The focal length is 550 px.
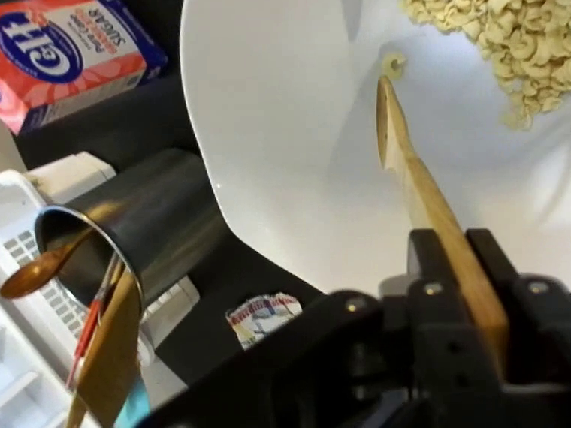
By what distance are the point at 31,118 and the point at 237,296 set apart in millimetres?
348

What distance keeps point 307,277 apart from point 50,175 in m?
0.428

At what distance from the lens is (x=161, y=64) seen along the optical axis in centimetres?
60.2

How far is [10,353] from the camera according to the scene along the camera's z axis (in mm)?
896

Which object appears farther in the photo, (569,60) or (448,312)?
(569,60)

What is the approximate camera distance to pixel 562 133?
367 mm

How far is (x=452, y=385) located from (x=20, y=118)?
1.596ft

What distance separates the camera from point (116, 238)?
21.12 inches

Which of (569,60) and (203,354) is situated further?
(203,354)

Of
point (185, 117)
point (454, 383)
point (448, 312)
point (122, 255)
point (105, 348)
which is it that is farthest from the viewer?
point (185, 117)

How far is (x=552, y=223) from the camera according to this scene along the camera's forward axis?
1.106 feet

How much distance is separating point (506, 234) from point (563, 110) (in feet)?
0.311

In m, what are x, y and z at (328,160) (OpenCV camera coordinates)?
(0.035, -0.043, 0.445)

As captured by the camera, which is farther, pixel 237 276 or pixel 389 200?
pixel 237 276

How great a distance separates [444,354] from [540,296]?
40 mm

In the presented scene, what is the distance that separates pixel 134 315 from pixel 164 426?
0.465 meters

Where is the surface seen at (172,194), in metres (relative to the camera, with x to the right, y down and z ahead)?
(-0.118, -0.021, 0.606)

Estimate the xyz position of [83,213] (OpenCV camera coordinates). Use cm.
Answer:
(-18.5, 0.0, 54.2)

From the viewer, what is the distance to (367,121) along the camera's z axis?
0.459 m

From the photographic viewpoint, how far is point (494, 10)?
0.355 meters

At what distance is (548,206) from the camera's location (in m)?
0.356

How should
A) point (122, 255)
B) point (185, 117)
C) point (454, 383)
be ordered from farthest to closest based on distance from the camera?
point (185, 117)
point (122, 255)
point (454, 383)

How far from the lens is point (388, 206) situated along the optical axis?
1.451 feet
